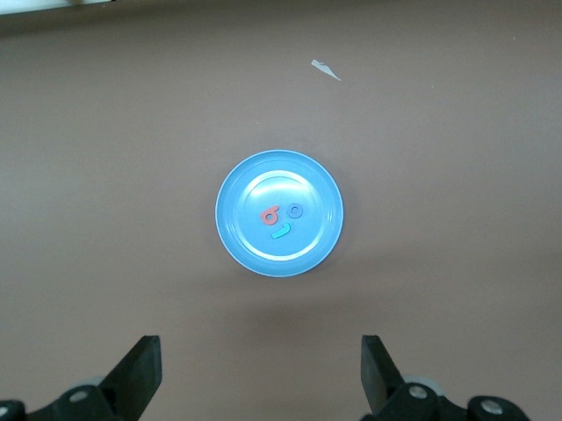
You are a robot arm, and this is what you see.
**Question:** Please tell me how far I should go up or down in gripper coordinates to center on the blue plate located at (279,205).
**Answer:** Up 4 cm.

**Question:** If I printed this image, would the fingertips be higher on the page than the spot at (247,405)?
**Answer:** Yes.

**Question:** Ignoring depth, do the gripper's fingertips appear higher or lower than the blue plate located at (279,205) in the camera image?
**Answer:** Lower.

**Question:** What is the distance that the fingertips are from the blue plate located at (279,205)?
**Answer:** 39 cm.

